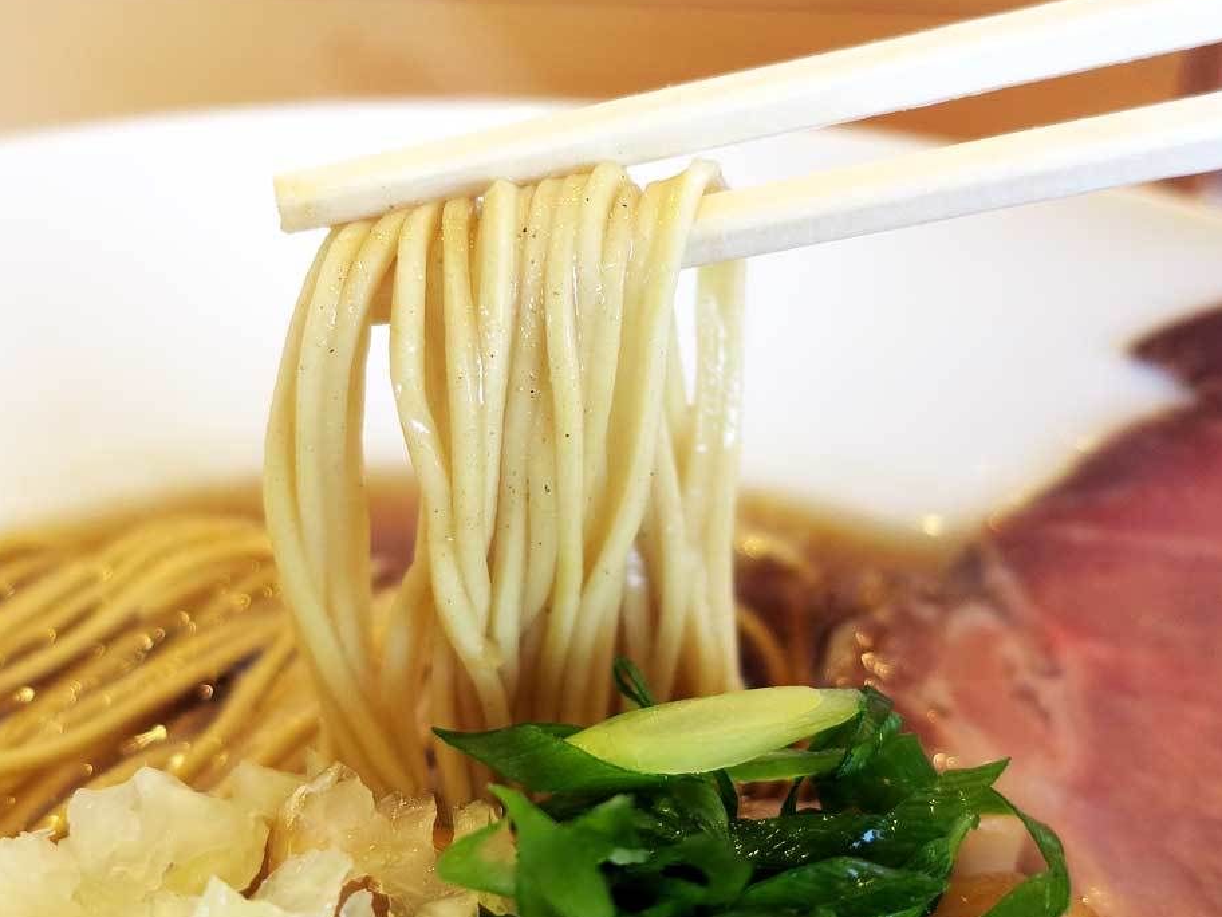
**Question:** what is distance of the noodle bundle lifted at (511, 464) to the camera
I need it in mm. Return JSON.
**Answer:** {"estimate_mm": 167}

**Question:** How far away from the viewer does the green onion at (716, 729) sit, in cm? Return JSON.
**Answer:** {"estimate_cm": 15.7}

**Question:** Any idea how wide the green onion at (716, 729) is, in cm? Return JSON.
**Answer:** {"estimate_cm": 0.7}

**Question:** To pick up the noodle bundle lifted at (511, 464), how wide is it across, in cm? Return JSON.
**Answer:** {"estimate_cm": 5.1}

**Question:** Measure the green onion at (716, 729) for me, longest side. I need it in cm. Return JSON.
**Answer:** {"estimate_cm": 2.9}

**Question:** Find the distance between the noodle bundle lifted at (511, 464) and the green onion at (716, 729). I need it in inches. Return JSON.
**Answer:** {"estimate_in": 1.4}

